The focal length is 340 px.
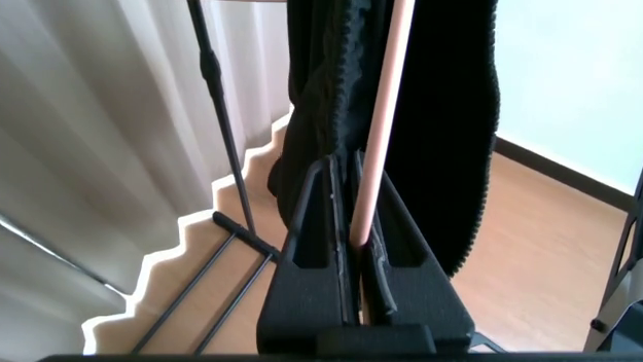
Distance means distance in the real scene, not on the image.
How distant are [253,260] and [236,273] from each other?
0.077m

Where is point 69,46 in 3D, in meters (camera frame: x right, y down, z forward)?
(-0.485, -0.258, 0.640)

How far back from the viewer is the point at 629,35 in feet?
3.537

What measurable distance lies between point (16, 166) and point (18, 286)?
331 millimetres

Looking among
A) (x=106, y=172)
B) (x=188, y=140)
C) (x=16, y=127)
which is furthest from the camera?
(x=188, y=140)

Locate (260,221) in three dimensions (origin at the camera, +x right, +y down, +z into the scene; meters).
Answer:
(-0.249, 0.165, 1.374)

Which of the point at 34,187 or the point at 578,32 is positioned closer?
the point at 34,187

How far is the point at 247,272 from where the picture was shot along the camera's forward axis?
1254 mm

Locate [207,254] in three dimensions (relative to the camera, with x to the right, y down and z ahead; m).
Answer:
(-0.437, 0.280, 1.280)

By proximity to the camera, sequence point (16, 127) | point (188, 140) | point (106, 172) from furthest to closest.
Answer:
point (188, 140) > point (106, 172) > point (16, 127)

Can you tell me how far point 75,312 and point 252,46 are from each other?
97.3cm

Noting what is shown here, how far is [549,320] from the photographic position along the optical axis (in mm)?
1207

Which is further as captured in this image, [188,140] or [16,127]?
[188,140]

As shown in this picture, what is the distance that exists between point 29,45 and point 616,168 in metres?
1.904

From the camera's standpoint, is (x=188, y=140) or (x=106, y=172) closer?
(x=106, y=172)

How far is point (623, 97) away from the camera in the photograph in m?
1.200

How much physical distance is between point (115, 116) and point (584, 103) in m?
1.581

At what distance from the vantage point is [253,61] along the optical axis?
1.149 metres

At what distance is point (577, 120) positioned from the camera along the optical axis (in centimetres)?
134.4

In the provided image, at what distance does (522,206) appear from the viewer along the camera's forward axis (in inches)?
58.28

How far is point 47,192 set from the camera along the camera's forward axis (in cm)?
74.4

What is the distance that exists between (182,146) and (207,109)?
0.453ft

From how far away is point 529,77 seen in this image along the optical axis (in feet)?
4.399
